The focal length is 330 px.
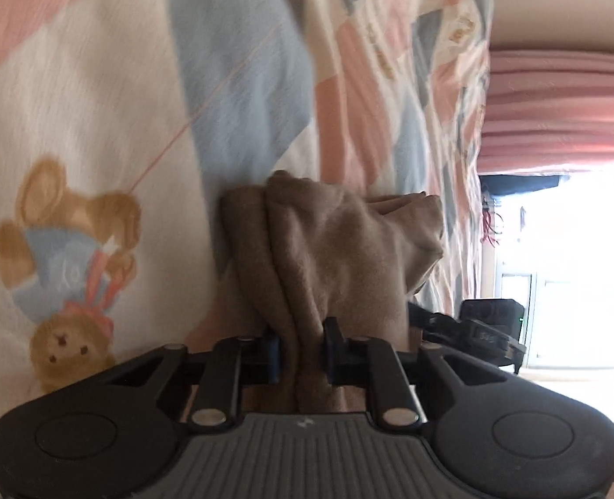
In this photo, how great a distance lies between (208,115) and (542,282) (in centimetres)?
248.6

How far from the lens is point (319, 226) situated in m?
0.14

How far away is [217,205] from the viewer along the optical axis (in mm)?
122

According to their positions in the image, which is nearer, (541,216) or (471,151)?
(471,151)

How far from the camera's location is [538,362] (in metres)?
2.05

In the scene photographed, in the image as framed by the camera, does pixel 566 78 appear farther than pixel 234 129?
Yes

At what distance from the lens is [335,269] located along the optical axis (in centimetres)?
15.4

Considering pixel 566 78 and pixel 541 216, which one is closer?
pixel 566 78

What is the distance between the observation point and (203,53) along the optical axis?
0.325ft

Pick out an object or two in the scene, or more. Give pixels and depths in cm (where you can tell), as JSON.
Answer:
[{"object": "garment", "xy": [333, 246], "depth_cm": 15.5}, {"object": "bright window", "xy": [583, 311]}]

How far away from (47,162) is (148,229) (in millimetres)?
40

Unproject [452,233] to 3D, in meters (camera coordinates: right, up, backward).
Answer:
(0.275, 0.031, -0.588)

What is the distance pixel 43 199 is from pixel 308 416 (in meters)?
0.08

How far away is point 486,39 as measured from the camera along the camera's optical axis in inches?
21.04

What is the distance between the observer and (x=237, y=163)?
12.8cm

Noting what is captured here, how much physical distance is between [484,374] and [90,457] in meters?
0.10

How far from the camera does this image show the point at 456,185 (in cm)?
63.1

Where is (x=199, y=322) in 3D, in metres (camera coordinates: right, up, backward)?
(-0.040, -0.027, -0.119)
